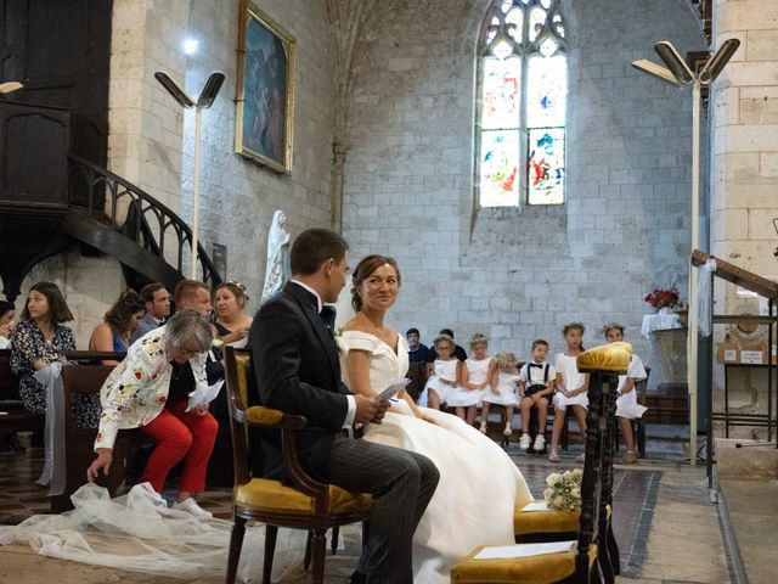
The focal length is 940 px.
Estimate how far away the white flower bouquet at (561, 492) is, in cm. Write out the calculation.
Opposite edges: (566, 469), (566, 511)
True span ~ 13.6 cm
Apparent span = 511 - 469 = 42 px
Distance from the camera = focal length * true span / apparent span = 940 * 13.6 / 42 = 304.4 cm
